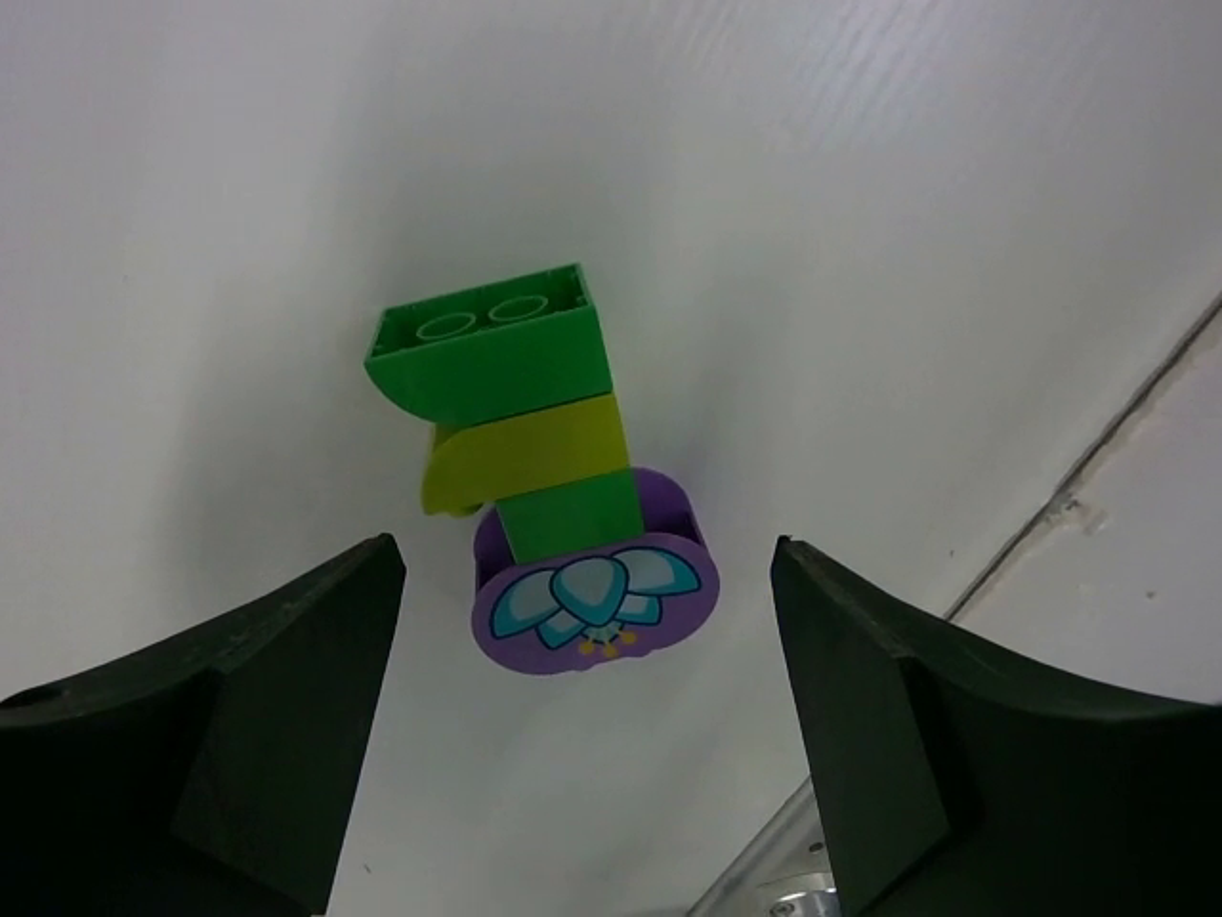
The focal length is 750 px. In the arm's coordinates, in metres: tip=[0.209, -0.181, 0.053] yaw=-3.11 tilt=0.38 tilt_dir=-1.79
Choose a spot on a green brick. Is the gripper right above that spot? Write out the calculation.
Green brick: at (596, 511)
Going straight down, the gripper lands at: (577, 492)
Error right in the picture ≈ 0.004 m
Error up in the picture ≈ -0.006 m
Picture right, in the arm's axes = (cos(yaw), sin(yaw)) = (cos(-3.11), sin(-3.11)) = (-1.000, -0.032)
Picture up, in the arm's axes = (-sin(yaw), cos(yaw)) = (0.032, -1.000)
Move = error right · picture right + error up · picture up = 0.004 · (-1.000, -0.032) + (-0.006) · (0.032, -1.000) = (-0.004, 0.006) m
New position = tip + move = (0.209, -0.181) + (-0.004, 0.006) = (0.205, -0.175) m
Distance to move = √((-0.004)² + 0.006²) = 0.007 m
Lined up (within 0.02 m)? 0.007 < 0.02, so yes
